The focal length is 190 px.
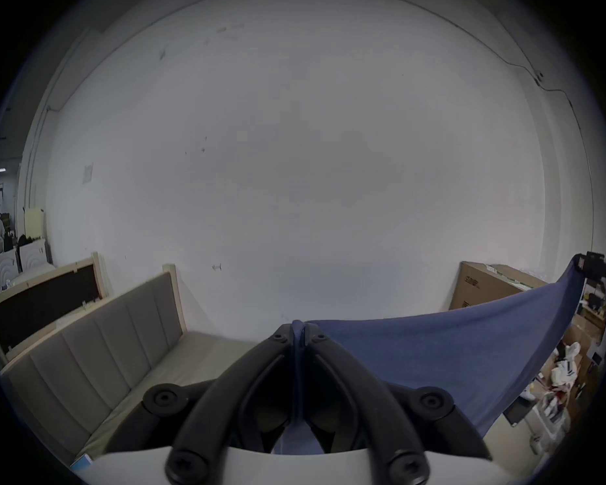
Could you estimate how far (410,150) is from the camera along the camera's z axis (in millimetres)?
687

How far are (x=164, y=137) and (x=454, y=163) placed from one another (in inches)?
59.06

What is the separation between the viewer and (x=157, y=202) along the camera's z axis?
757 millimetres

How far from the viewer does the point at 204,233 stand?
2.553ft

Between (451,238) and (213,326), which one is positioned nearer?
(451,238)

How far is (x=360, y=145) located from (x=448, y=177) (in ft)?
1.575

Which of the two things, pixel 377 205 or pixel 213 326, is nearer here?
pixel 377 205

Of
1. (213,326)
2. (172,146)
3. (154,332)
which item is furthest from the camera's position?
(213,326)

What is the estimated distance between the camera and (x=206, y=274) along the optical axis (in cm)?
81.2

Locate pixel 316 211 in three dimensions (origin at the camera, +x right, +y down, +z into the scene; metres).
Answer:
(0.055, -0.127, 0.750)

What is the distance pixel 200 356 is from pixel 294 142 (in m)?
1.055

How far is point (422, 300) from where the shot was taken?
807 mm

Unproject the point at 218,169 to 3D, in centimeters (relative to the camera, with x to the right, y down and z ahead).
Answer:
(-37.3, -32.4, 72.8)

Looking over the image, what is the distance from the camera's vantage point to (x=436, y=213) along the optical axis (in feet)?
2.399

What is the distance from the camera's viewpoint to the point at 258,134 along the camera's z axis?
69.7 centimetres

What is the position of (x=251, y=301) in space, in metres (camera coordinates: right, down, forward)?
(-0.245, 0.280, 0.828)

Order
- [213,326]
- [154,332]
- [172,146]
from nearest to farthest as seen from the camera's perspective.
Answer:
1. [154,332]
2. [172,146]
3. [213,326]

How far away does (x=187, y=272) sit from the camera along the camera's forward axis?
2.670 ft

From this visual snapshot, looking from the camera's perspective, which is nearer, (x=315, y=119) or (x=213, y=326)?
(x=315, y=119)

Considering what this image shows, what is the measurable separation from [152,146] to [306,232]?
968 mm

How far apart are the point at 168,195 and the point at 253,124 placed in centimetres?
53.3

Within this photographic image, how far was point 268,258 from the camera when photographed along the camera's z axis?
0.789 meters

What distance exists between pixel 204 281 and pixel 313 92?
1030mm
